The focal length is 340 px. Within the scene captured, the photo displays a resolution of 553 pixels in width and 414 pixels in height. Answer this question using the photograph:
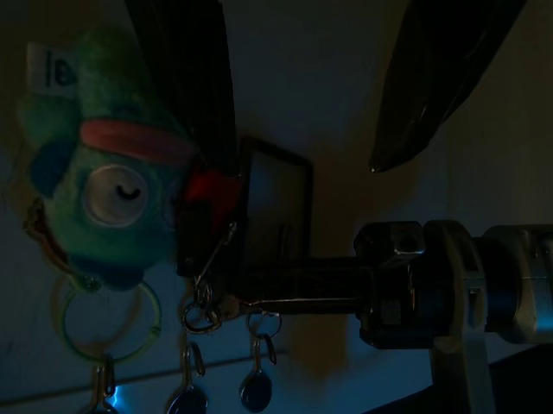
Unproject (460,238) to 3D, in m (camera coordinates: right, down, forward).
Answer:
(0.082, 0.012, 0.154)

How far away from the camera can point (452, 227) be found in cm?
15.8

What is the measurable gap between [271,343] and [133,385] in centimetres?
8.0

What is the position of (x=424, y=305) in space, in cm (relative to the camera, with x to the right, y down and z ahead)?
(6.3, 4.1, 14.7)

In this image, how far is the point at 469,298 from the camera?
0.14 m

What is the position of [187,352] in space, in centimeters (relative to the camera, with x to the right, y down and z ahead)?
(-4.6, 7.2, 17.5)

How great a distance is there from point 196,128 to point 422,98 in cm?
5.2

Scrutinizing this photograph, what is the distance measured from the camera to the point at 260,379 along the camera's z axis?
0.662ft

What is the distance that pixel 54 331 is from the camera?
0.461ft

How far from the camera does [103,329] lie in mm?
151

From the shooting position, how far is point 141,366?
0.527 ft

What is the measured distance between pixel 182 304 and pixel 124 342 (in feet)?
0.10

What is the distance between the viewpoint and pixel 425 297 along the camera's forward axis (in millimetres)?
147

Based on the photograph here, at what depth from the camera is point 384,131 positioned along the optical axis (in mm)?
100

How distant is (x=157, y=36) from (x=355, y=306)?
0.13 m

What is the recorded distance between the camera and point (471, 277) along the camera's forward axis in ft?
0.47

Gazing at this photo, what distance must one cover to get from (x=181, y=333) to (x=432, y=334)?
4.68 inches
